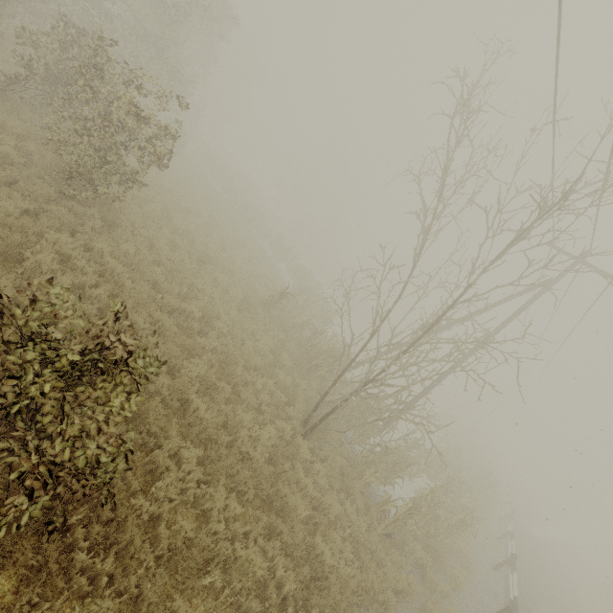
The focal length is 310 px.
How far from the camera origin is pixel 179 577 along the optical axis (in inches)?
165

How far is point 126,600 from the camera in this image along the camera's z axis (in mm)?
3887

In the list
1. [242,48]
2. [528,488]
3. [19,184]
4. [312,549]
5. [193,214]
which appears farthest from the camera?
[528,488]

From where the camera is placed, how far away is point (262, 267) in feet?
65.8

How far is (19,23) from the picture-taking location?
53.5 ft

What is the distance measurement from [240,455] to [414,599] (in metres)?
6.15

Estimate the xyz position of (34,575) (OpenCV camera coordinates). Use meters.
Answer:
(-2.92, 2.88, 3.29)

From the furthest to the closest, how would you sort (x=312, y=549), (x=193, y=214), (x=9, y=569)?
(x=193, y=214), (x=312, y=549), (x=9, y=569)

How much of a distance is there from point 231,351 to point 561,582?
3090 centimetres

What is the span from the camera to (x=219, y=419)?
657 centimetres

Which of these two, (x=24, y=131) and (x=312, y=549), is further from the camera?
(x=24, y=131)

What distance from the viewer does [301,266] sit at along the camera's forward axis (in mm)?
26781

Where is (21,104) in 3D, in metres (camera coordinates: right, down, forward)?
(-9.04, -6.39, 9.72)

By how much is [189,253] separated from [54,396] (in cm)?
1061

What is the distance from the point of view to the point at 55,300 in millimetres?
3264

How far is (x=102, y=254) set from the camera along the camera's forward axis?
8.45 m

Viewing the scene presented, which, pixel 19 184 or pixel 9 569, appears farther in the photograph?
pixel 19 184

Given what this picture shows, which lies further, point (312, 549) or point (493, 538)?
point (493, 538)
